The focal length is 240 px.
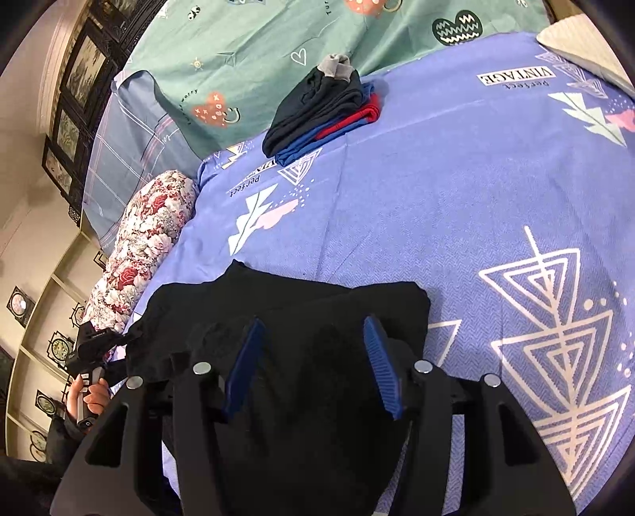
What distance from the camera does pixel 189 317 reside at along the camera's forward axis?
1.041 feet

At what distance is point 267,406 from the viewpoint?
0.155 meters

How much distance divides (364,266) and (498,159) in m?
0.184

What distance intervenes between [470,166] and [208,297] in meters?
0.365

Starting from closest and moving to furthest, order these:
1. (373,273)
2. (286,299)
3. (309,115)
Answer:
1. (373,273)
2. (286,299)
3. (309,115)

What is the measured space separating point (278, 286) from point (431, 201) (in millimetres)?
176

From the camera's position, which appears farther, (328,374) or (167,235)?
(167,235)

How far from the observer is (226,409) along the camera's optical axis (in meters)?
0.061

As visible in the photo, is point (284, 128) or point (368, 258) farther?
point (284, 128)

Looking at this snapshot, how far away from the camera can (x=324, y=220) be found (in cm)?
29.4

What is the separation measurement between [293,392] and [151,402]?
0.112 m

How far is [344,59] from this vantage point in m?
0.334

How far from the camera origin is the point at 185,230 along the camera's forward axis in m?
0.675

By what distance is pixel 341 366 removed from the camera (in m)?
0.151

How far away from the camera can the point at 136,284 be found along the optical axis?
1.899ft

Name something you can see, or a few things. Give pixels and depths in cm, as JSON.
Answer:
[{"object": "green sheet", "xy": [258, 52], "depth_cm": 46.7}, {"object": "pants", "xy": [318, 306], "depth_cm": 18.8}, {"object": "floral bolster", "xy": [147, 238], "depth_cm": 64.3}]

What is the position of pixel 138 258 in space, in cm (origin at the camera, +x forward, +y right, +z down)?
(60.7, -53.7, -0.2)

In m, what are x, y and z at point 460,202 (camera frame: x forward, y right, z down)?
(0.187, 0.131, -0.051)
